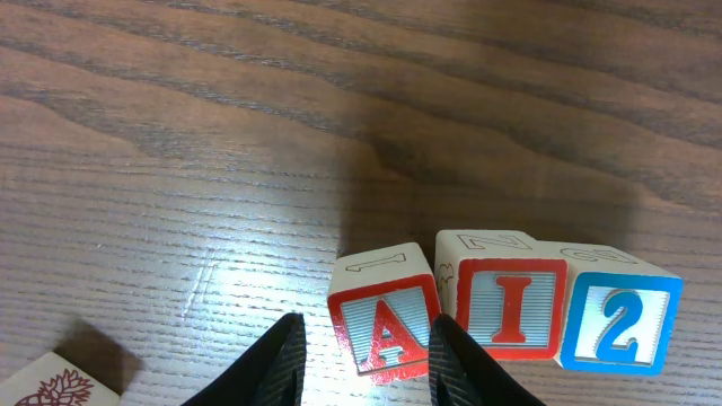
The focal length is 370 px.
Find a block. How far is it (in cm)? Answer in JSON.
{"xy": [385, 309], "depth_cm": 9.6}
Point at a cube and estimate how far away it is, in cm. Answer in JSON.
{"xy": [623, 297], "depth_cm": 9.7}
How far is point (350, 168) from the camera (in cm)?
12.2
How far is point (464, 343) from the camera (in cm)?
7.5
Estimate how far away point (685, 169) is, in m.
0.122
